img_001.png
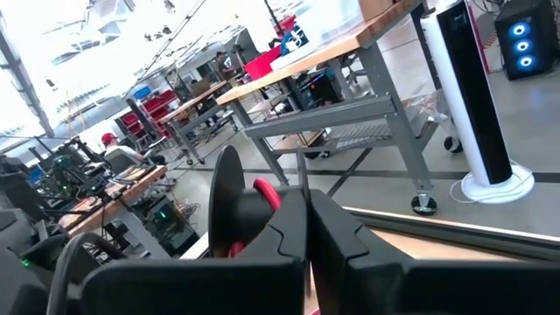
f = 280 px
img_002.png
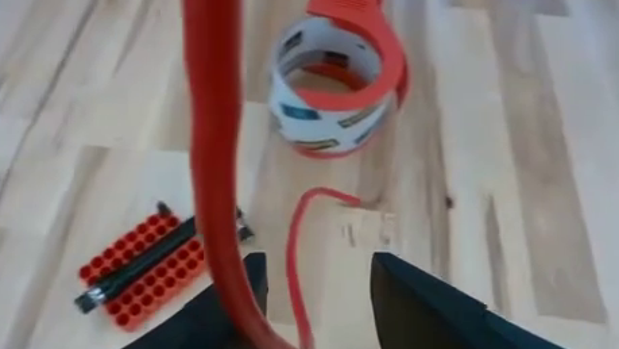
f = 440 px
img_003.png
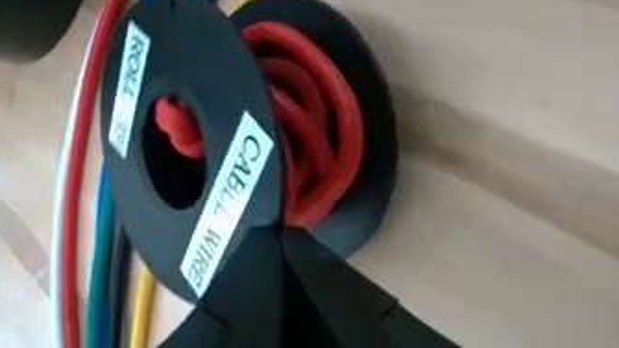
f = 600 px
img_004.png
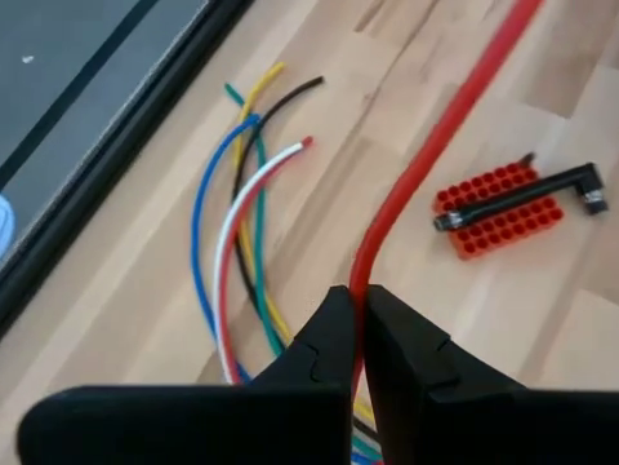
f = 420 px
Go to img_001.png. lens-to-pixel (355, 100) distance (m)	1.37
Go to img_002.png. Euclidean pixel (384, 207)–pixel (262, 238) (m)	0.08
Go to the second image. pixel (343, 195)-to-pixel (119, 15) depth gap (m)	0.06
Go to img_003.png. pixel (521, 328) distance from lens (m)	0.12
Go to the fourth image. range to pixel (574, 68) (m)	0.30
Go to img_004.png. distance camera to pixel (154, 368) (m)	0.27
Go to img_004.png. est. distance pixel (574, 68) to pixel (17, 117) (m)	1.69
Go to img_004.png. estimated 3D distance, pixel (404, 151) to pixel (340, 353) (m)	0.25
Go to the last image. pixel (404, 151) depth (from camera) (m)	0.29
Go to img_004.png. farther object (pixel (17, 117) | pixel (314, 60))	pixel (17, 117)
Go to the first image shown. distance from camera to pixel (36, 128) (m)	4.13
